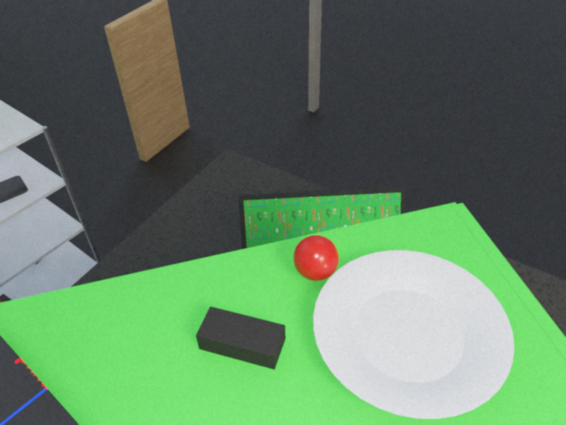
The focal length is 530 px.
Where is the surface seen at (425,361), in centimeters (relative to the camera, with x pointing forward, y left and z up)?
(40.6, -10.9, -11.4)

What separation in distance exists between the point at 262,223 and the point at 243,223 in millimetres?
33

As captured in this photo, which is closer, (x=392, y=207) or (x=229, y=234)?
(x=392, y=207)

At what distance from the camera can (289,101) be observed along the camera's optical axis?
261.9cm

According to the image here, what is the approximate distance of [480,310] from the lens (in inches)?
16.85

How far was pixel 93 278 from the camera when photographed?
3.451 feet

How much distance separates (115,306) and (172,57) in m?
1.917

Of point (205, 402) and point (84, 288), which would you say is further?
point (84, 288)

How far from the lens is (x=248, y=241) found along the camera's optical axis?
3.206 feet

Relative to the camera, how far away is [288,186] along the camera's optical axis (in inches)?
48.54

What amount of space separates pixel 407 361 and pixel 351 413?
0.195 feet

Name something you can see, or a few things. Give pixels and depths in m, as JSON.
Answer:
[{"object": "box", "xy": [241, 337], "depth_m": 0.405}, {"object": "plate", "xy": [413, 334], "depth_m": 0.423}, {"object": "ball", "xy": [315, 258], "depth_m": 0.442}]

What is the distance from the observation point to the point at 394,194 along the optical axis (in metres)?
0.958

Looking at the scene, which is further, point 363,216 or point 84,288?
point 363,216

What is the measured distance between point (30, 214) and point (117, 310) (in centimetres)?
127.7

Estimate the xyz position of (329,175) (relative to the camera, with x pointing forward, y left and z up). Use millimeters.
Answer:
(2212, -193, 154)

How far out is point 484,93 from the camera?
262.6cm

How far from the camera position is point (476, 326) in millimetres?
421
